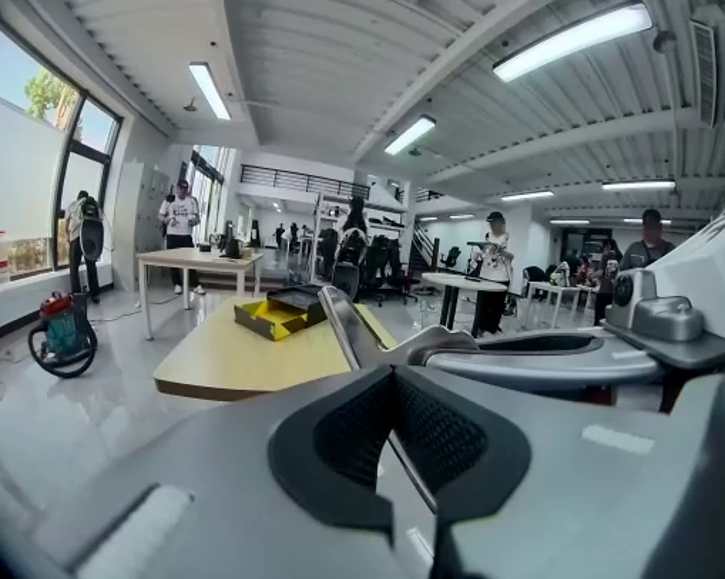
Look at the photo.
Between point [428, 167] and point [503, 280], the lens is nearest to point [503, 280].
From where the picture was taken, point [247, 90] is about 6.58 meters away.
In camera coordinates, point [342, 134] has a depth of 10.25 meters.
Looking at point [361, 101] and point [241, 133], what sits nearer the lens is point [361, 101].
